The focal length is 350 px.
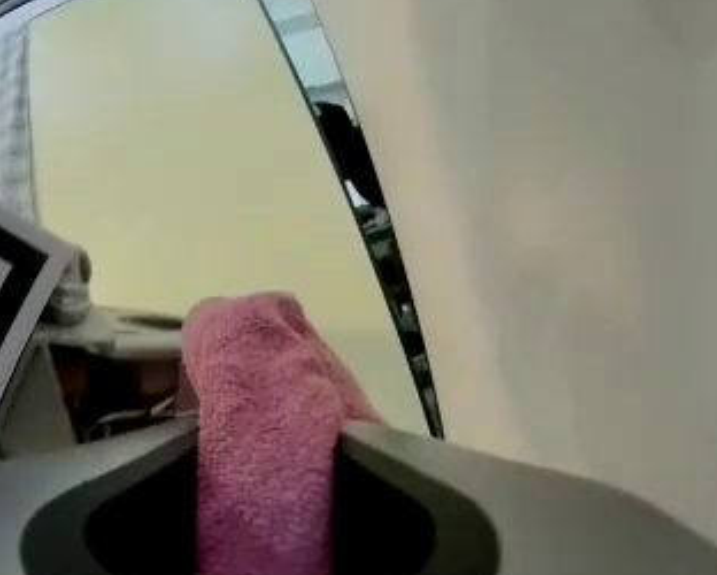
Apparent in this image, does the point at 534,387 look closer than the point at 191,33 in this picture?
Yes

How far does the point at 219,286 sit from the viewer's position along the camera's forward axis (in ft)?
2.02

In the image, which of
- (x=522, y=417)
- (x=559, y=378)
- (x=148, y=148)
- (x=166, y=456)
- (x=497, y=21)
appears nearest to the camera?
(x=166, y=456)

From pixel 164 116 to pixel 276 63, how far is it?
277 mm

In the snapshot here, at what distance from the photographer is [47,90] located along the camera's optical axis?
54.9cm

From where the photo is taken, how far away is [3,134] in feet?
1.72

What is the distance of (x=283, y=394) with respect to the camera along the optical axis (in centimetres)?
9.7

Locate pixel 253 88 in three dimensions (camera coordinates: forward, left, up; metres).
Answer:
(0.640, 0.208, 0.423)

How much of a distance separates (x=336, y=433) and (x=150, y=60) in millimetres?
884

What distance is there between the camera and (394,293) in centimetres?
69.8

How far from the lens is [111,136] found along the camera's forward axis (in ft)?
1.91

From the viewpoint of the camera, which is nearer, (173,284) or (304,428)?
(304,428)

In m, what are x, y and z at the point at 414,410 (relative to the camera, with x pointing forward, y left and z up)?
(0.683, -0.113, -0.237)

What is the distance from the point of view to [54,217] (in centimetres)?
55.2

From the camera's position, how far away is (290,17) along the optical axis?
170.3 cm

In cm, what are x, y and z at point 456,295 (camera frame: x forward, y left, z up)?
(52.2, -14.3, -1.3)

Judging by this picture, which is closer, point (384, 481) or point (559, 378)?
point (384, 481)

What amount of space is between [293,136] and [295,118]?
0.141 feet

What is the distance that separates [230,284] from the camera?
2.029 feet

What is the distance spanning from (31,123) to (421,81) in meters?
0.89

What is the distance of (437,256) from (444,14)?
0.33 m

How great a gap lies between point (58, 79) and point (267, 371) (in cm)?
98.9

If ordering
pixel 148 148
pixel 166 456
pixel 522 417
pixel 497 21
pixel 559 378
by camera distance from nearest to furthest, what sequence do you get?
pixel 166 456
pixel 497 21
pixel 559 378
pixel 522 417
pixel 148 148
